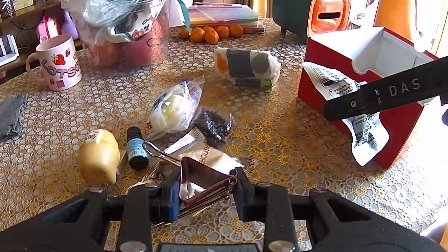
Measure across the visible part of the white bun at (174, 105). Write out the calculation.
Actual size ≈ 7.5 cm
Endpoints: (167, 134), (181, 81)
Size in pixels = √((181 - 167)² + (134 - 81)²) = 55 px
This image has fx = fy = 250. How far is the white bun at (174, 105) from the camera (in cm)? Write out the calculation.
Distance = focal length × actual size / size in pixels = 250 × 7.5 / 55 = 34.1 cm
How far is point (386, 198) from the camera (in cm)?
24.4
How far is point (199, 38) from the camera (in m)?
0.600
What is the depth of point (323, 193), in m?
0.090
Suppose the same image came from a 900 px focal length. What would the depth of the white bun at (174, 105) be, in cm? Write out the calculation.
Distance = focal length × actual size / size in pixels = 900 × 7.5 / 55 = 122.7 cm
